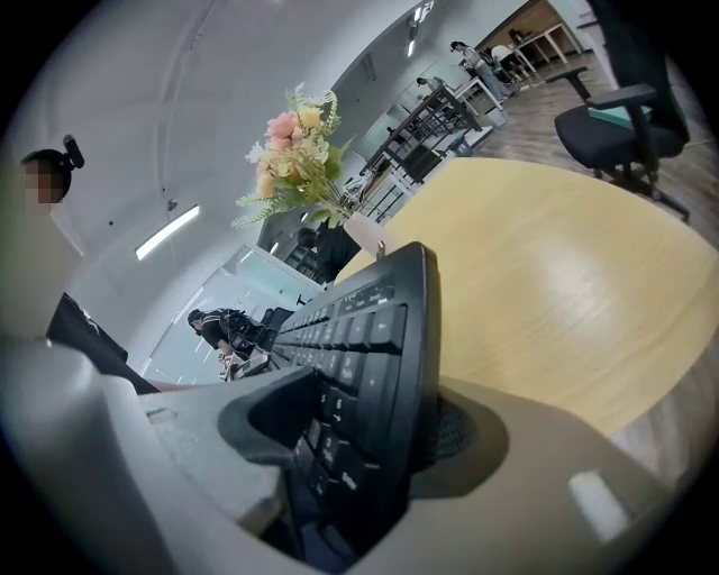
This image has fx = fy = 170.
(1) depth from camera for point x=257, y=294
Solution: 3.483 m
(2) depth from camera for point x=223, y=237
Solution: 3.369 m
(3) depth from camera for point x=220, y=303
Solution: 2.929 m
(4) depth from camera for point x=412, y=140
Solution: 2.872 m
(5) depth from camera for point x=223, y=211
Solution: 3.150 m
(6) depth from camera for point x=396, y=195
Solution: 3.098 m
